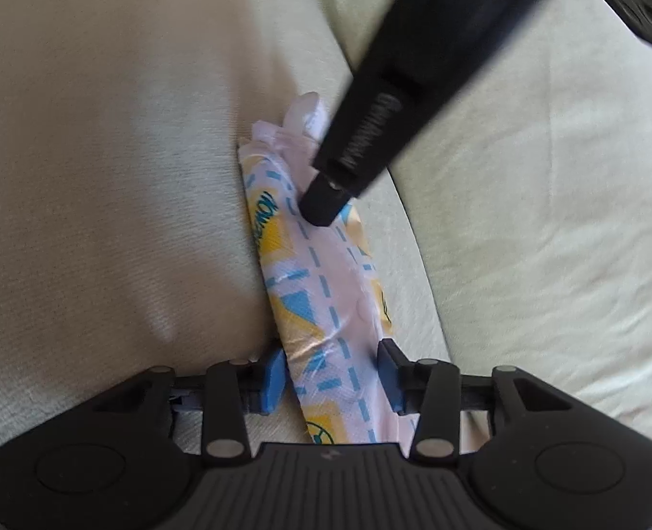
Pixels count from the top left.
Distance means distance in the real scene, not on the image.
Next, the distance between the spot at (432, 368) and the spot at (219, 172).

around 122 mm

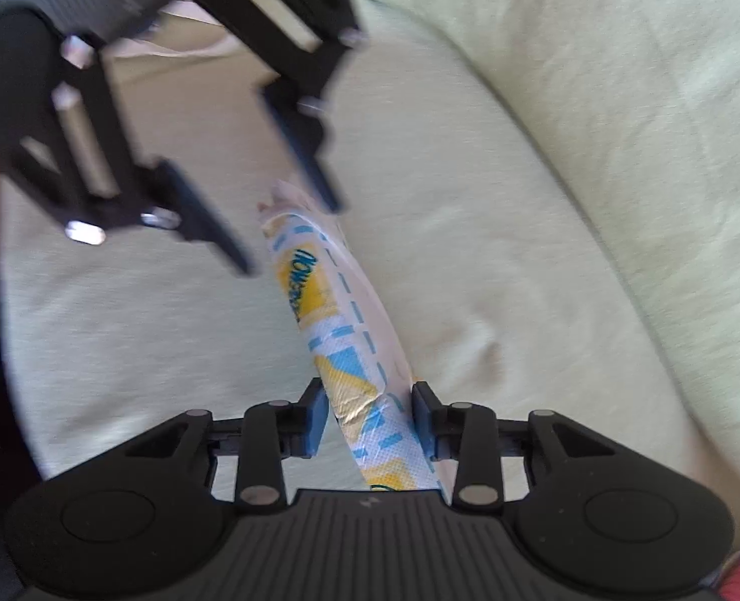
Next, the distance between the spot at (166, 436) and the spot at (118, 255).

around 210 mm

